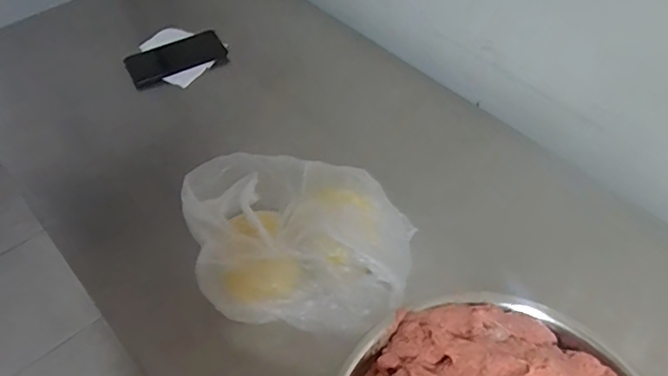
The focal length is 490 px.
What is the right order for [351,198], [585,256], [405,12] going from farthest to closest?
[405,12] → [585,256] → [351,198]

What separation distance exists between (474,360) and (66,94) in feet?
4.552

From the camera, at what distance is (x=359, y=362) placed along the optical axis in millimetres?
427

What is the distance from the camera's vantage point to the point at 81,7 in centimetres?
102.2

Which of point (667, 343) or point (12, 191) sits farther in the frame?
point (12, 191)

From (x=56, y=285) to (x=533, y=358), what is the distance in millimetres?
1374

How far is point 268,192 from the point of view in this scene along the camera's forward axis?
1.796 feet

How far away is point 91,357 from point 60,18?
0.856 metres

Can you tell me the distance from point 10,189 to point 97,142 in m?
0.302

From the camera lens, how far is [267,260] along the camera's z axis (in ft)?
1.626

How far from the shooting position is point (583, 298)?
0.631 meters

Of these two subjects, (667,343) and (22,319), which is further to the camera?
(22,319)

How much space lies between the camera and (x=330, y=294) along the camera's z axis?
0.511m

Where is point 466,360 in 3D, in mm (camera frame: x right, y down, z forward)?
(102, 134, 378)

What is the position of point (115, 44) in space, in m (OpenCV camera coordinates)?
(-0.559, -0.368, 1.253)

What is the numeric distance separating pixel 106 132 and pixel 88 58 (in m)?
0.401

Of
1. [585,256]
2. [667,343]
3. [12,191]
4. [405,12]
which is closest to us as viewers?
[667,343]

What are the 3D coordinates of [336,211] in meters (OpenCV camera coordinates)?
(0.002, 0.023, 0.479)

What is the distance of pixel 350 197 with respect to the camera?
1.623 ft

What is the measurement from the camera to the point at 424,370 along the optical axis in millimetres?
378

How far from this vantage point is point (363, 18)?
3.987 ft

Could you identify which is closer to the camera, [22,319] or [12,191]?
[22,319]

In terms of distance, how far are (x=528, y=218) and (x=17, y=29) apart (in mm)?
1063
